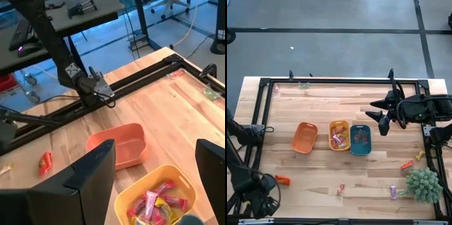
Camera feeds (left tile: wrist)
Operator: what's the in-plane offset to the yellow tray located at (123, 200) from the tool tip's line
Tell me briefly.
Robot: Translate 44 millimeters to the left and 269 millimeters down.
